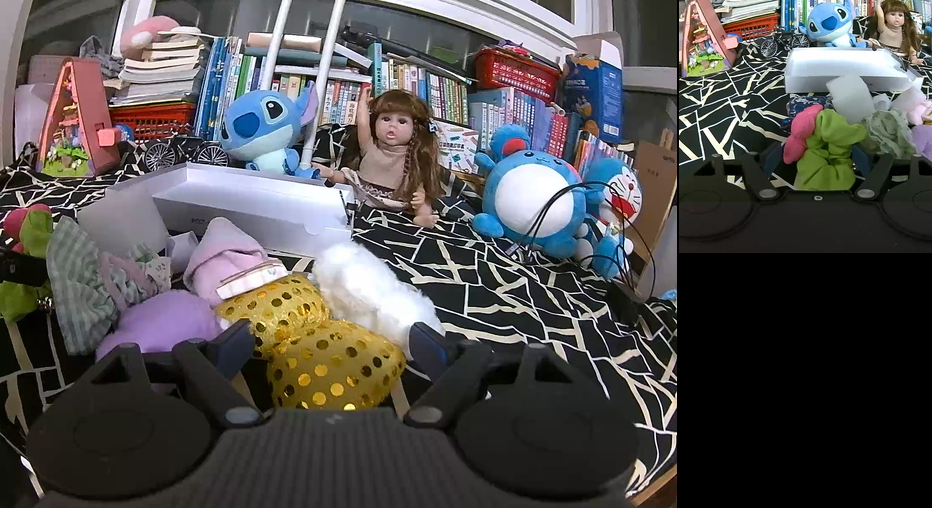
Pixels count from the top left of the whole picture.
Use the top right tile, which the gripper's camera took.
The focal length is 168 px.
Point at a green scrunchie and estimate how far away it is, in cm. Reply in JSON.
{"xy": [830, 149], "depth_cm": 15.8}
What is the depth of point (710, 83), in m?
0.364
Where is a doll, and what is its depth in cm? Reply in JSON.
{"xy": [893, 26], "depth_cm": 50.2}
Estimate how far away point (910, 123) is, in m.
0.224
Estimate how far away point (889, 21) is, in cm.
49.5
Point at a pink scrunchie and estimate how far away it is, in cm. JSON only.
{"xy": [799, 134], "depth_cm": 16.1}
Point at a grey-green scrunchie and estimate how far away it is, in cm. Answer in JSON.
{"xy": [888, 134], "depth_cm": 15.9}
